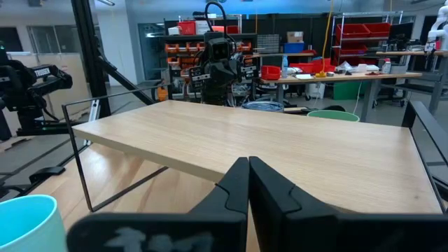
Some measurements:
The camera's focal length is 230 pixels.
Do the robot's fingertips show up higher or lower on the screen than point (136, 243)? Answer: higher
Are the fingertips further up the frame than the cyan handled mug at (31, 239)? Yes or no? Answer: yes
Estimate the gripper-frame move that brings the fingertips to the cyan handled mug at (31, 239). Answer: left: 19.0 centimetres, down: 11.3 centimetres and forward: 6.2 centimetres
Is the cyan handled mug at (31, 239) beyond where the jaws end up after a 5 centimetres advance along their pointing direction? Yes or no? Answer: yes
